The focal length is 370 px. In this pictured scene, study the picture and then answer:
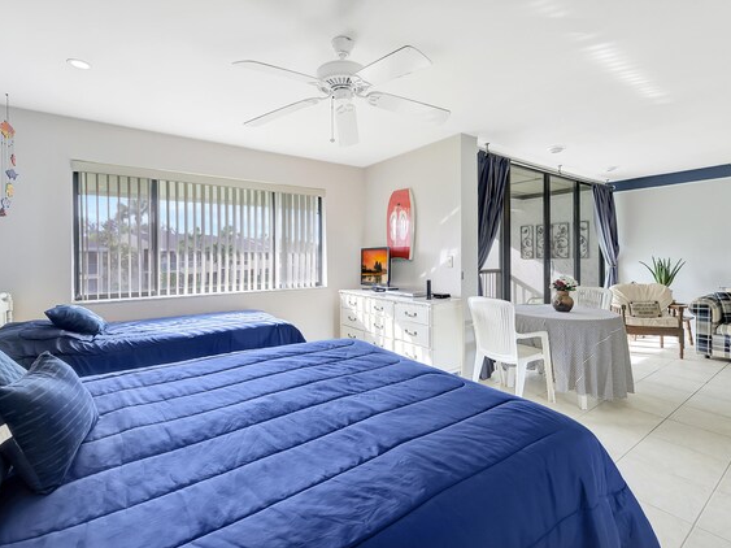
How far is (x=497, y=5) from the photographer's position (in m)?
1.78

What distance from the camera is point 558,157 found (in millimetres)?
4524

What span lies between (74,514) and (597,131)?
4449mm

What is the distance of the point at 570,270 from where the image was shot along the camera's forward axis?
5826mm

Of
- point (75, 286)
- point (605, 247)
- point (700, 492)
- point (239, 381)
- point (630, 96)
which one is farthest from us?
point (605, 247)

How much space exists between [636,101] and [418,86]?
177 centimetres

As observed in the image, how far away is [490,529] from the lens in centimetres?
88

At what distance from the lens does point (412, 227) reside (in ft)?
13.6

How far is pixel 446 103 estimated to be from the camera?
2.89m

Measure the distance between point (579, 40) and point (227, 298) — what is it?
3713mm

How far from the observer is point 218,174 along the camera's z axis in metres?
3.95

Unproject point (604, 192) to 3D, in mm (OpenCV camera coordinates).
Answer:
(3967, -1345, 6088)

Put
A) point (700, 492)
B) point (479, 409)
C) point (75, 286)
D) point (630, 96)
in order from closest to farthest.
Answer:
point (479, 409)
point (700, 492)
point (630, 96)
point (75, 286)

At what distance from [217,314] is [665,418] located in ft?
13.0

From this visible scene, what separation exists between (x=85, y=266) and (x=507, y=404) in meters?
3.73

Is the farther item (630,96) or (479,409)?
(630,96)

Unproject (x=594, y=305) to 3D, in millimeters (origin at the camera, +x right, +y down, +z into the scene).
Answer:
(2574, 359, 4128)

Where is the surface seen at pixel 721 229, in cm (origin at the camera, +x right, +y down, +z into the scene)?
(502, -63, 516)

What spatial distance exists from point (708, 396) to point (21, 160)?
6245mm

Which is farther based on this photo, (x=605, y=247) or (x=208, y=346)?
(x=605, y=247)

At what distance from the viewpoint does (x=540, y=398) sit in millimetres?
3339

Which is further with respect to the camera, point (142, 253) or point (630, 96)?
point (142, 253)

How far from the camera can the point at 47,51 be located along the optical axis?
2188 mm
